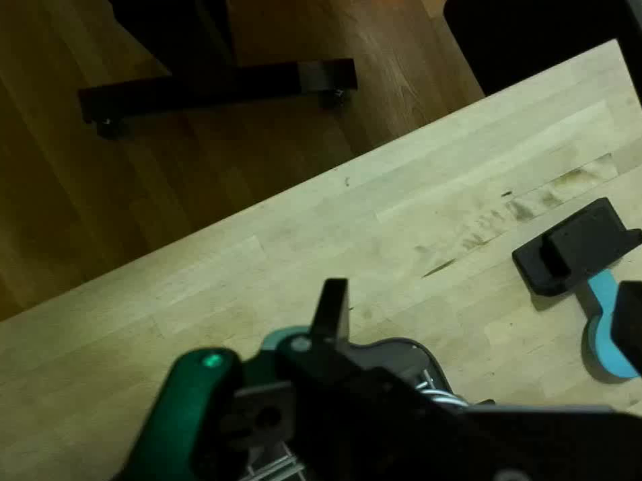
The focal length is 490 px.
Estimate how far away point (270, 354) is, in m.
0.119
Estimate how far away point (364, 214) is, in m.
0.427
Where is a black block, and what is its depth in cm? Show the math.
Position in the image: (577, 249)
Endpoints: (525, 281), (621, 221)
Span in pixels = √((621 − 525)² + (281 − 221)²) = 113 px
Actual span ≈ 9.8 cm
Distance from the camera = focal length × actual span / span in pixels = 490 × 9.8 / 113 = 42.5 cm
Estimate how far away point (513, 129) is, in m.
0.441
